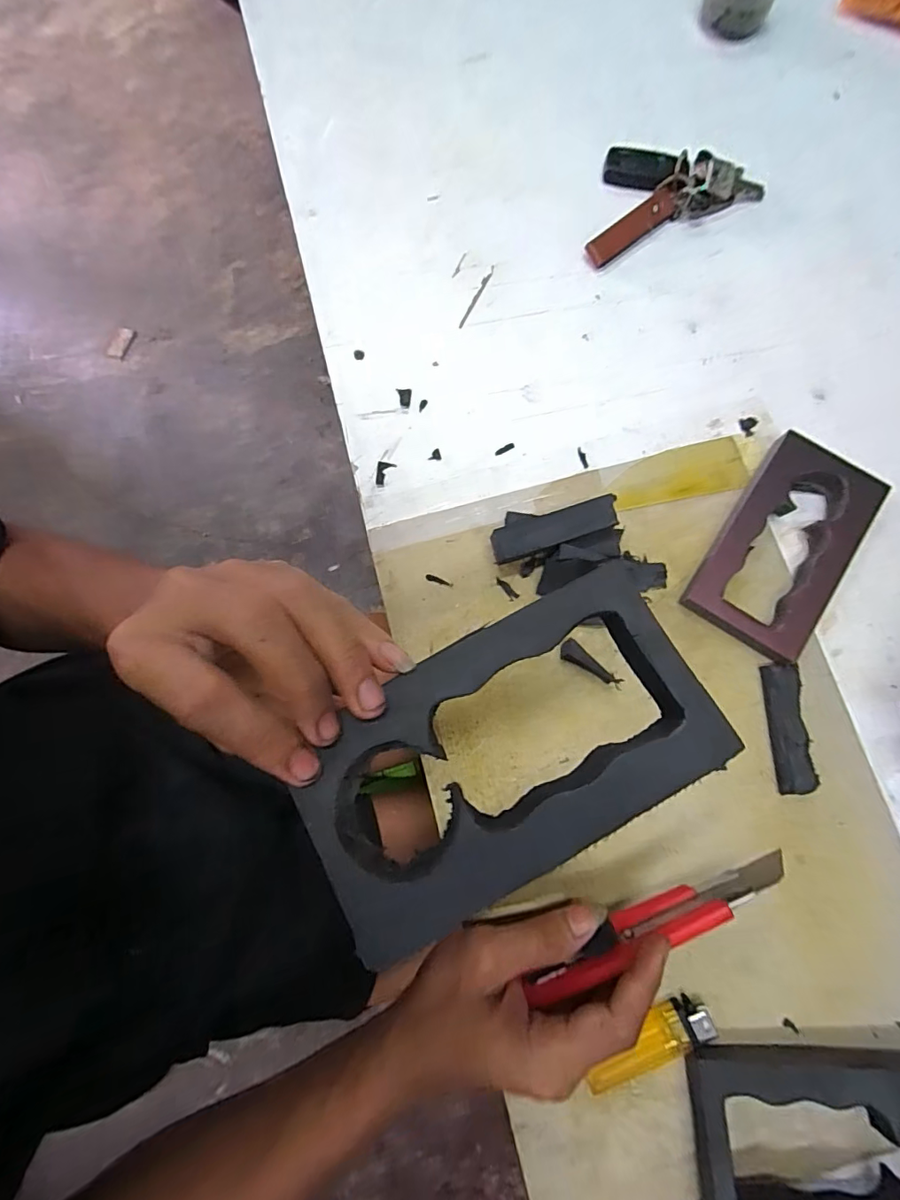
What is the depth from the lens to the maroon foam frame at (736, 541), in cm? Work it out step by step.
Opposite edges: (842, 459), (734, 638)
Actual size across the line of sight ~ 14.2 cm
Apparent size = sqrt((842 - 734)**2 + (638 - 459)**2) = 209 px
Focal length ~ 500 px
Depth = focal length * actual size / apparent size = 500 * 14.2 / 209 = 34.0 cm
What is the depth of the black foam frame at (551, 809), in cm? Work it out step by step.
Opposite edges: (323, 867), (677, 649)
Actual size across the line of sight ~ 14.5 cm
Apparent size = sqrt((677 - 323)**2 + (867 - 649)**2) = 416 px
Depth = focal length * actual size / apparent size = 500 * 14.5 / 416 = 17.4 cm
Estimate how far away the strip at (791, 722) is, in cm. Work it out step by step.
Opposite edges: (775, 663), (800, 795)
Actual size across the line of sight ~ 8.8 cm
Apparent size = sqrt((800 - 775)**2 + (795 - 663)**2) = 134 px
Depth = focal length * actual size / apparent size = 500 * 8.8 / 134 = 32.8 cm
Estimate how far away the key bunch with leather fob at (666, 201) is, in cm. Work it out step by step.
Opposite edges: (586, 259), (762, 184)
Actual size across the line of sight ~ 15.4 cm
Apparent size = sqrt((762 - 586)**2 + (259 - 184)**2) = 191 px
Depth = focal length * actual size / apparent size = 500 * 15.4 / 191 = 40.3 cm
